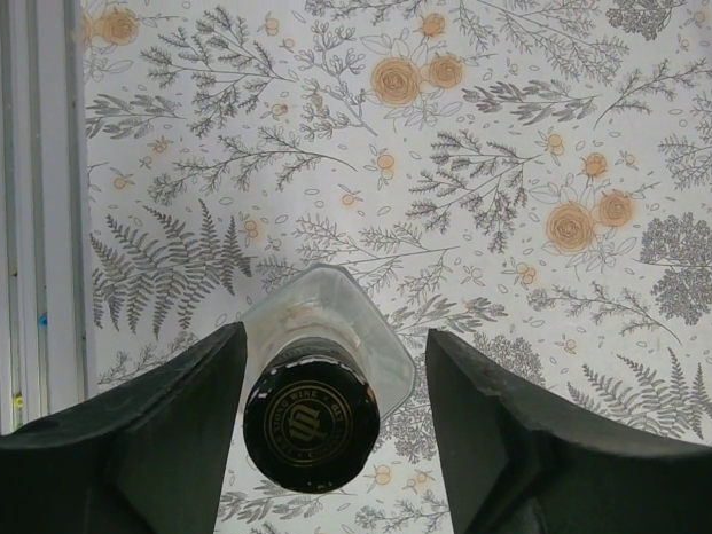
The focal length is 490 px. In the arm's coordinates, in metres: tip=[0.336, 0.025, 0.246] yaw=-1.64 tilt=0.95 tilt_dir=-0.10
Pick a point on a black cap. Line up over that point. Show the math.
Black cap: pixel (312, 422)
Spot straight below the gripper: (334, 342)
Error right in the picture ≈ -0.006 m
Error up in the picture ≈ -0.013 m
Picture right, in the arm's axes = (cos(yaw), sin(yaw)) = (cos(-1.64), sin(-1.64)) = (-0.069, -0.998)
Picture up, in the arm's axes = (-sin(yaw), cos(yaw)) = (0.998, -0.069)
Move = error right · picture right + error up · picture up = -0.006 · (-0.069, -0.998) + (-0.013) · (0.998, -0.069) = (-0.013, 0.007) m
New position = tip + move = (0.336, 0.025) + (-0.013, 0.007) = (0.323, 0.032) m
Length of the move = √((-0.013)² + 0.007²) = 0.015 m
Lined up to begin with (within 0.02 m)? 0.015 < 0.02, so yes
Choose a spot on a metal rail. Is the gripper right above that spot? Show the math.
Metal rail: pixel (37, 206)
Spot straight below the gripper: (334, 342)
Error right in the picture ≈ -0.227 m
Error up in the picture ≈ 0.095 m
Picture right, in the arm's axes = (cos(yaw), sin(yaw)) = (cos(-1.64), sin(-1.64)) = (-0.069, -0.998)
Picture up, in the arm's axes = (-sin(yaw), cos(yaw)) = (0.998, -0.069)
Move = error right · picture right + error up · picture up = -0.227 · (-0.069, -0.998) + 0.095 · (0.998, -0.069) = (0.110, 0.220) m
New position = tip + move = (0.336, 0.025) + (0.110, 0.220) = (0.446, 0.245) m
Length of the move = √(0.110² + 0.220²) = 0.246 m
Lined up (within 0.02 m)? 0.246 ≥ 0.02, so no
